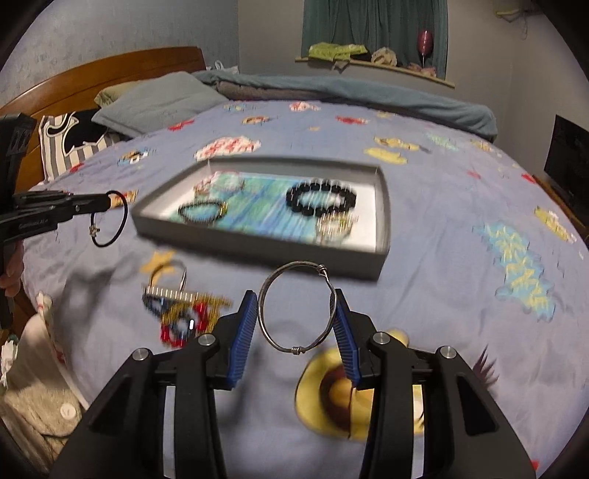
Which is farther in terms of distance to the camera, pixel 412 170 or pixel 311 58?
pixel 311 58

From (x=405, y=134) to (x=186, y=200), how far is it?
0.662 m

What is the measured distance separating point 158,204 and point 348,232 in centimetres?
25.9

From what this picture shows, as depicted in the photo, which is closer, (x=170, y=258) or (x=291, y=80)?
(x=170, y=258)

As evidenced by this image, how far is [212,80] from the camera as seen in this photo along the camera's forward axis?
1.122 meters

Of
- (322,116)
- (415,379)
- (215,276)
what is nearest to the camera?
(415,379)

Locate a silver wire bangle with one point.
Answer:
(265, 324)

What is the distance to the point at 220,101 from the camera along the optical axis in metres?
1.064

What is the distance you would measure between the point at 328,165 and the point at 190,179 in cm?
22.4

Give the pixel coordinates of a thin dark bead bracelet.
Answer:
(201,212)

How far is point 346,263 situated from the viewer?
0.173m

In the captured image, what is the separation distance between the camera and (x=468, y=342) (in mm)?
123

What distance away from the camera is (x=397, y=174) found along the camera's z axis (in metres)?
0.351

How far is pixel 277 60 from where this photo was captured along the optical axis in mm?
1816

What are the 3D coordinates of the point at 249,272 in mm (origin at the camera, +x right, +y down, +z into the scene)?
(-37, 27, 198)

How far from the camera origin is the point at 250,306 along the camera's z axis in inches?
4.14

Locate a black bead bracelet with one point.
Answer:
(320, 199)

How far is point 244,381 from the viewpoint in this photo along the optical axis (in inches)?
5.34

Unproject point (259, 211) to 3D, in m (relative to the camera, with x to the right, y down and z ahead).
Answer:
(-0.039, -0.037, 0.274)

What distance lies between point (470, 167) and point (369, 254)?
51.3 cm
